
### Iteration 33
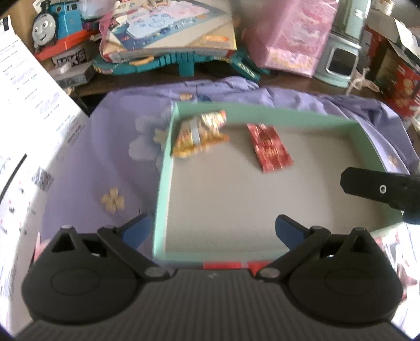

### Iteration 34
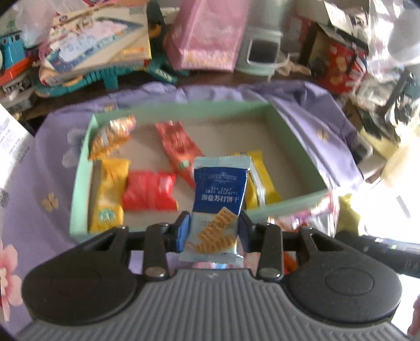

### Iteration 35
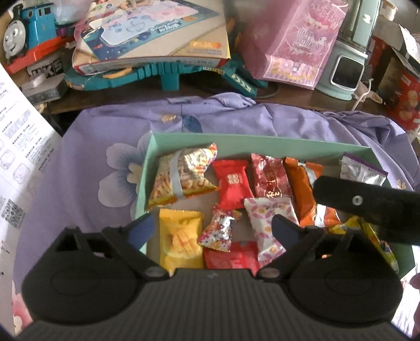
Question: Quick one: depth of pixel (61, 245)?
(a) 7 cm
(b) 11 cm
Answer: (a) 7 cm

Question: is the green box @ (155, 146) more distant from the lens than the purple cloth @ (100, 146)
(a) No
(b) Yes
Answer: (a) No

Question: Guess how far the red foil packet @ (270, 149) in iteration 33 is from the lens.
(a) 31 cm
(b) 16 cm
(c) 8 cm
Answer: (a) 31 cm

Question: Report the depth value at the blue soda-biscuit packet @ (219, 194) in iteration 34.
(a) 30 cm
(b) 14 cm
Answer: (b) 14 cm

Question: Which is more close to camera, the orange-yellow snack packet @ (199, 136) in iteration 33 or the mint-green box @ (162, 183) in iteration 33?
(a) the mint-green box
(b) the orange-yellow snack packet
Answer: (a) the mint-green box

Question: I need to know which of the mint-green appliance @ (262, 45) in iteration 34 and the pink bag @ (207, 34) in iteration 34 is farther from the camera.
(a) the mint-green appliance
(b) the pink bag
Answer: (a) the mint-green appliance

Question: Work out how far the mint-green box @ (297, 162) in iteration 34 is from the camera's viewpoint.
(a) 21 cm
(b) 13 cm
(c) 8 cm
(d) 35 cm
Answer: (d) 35 cm

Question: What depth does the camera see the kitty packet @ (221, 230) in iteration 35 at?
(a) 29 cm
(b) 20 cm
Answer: (b) 20 cm

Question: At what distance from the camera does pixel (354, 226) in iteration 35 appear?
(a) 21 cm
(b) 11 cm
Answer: (a) 21 cm

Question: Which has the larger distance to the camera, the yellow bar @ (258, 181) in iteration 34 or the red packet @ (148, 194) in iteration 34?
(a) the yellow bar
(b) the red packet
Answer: (a) the yellow bar

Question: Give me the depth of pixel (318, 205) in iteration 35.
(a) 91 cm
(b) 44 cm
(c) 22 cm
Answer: (c) 22 cm

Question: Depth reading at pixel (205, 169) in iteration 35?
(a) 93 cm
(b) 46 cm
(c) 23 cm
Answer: (c) 23 cm

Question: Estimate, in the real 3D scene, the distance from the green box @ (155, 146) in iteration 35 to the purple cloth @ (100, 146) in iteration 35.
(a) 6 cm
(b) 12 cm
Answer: (b) 12 cm

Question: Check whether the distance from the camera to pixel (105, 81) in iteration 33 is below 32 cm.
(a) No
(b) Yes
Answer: (a) No

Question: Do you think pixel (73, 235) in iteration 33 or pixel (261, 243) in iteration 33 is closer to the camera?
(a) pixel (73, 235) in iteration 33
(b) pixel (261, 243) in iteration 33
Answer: (a) pixel (73, 235) in iteration 33

